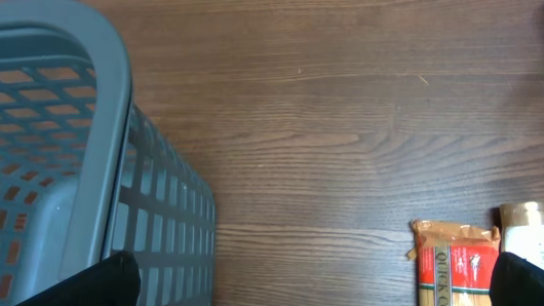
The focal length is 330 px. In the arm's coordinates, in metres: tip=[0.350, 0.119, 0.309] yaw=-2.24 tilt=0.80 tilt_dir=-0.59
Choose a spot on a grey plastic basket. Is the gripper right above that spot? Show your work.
Grey plastic basket: at (92, 191)
Where the gripper would land: (330, 271)
Offset right in the image ≈ -0.099 m
Offset up in the image ≈ 0.033 m
Image right, in the arm's axes = (cos(yaw), sin(yaw)) = (cos(-2.24), sin(-2.24)) = (-0.620, -0.784)
Image up, in the arm's axes = (-sin(yaw), cos(yaw)) = (0.784, -0.620)
Move = offset right * image right + offset up * image up = -0.099 * (-0.620, -0.784) + 0.033 * (0.784, -0.620) = (0.087, 0.057) m
New position = tip + move = (0.350, 0.119) + (0.087, 0.057) = (0.437, 0.176) m
Length of the move = sqrt(0.087^2 + 0.057^2) = 0.104 m
Lined up (within 0.02 m)? 0.104 >= 0.02, so no
